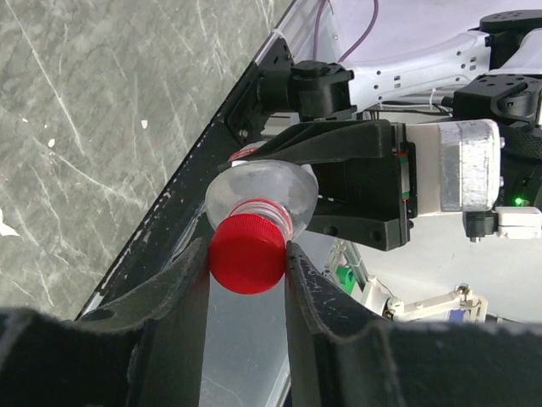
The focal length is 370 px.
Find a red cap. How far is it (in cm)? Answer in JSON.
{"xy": [247, 250], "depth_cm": 13.4}
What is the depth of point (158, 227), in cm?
45.9
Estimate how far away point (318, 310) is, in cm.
8.0
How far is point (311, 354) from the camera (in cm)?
7.3
